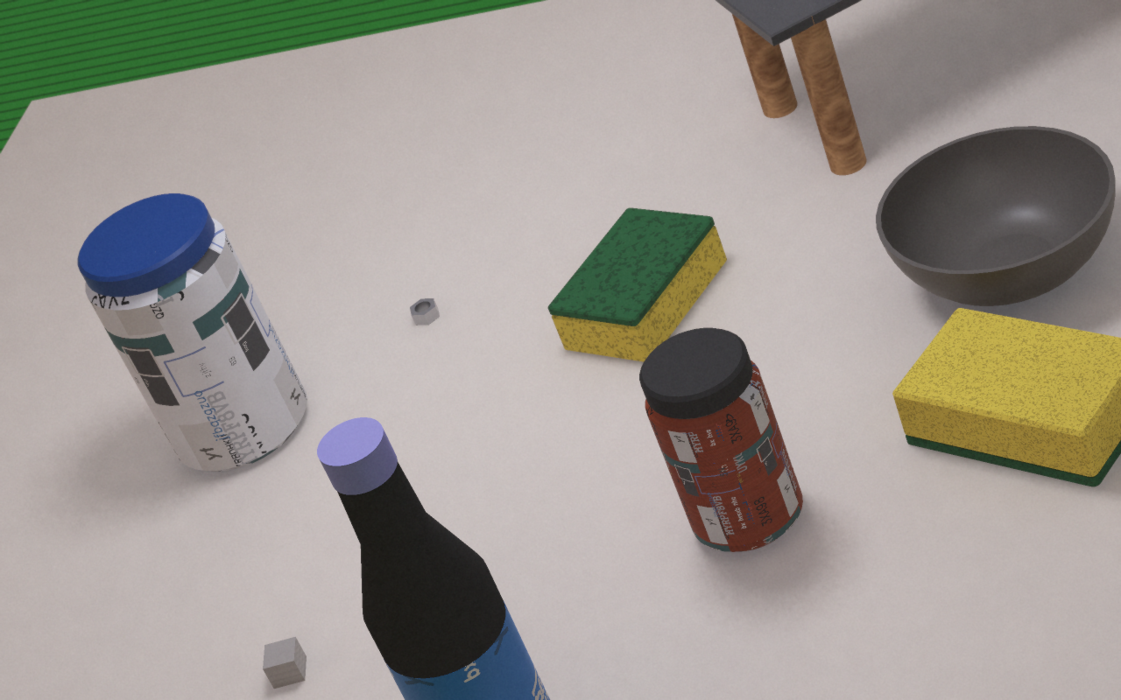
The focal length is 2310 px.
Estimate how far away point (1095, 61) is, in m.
1.429
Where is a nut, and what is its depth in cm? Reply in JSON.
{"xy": [424, 311], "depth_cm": 143.5}
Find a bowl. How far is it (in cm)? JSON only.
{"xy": [998, 213], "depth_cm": 132.6}
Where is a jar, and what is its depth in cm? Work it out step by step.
Pixel: (192, 332)
Endpoints: (127, 206), (255, 461)
Span in pixels = sqrt((255 - 127)^2 + (461 - 206)^2) = 285 px
Physical span: about 16.9 cm
Depth = focal length * physical span / span in pixels = 2310 * 16.9 / 285 = 137.0 cm
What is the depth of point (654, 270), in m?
1.346
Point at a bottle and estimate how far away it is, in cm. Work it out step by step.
Pixel: (423, 583)
Endpoints: (362, 600), (471, 549)
Span in pixels = sqrt((471 - 362)^2 + (600 - 549)^2) = 120 px
Physical span: about 5.3 cm
Depth = focal length * physical span / span in pixels = 2310 * 5.3 / 120 = 102.0 cm
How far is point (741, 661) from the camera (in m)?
1.131
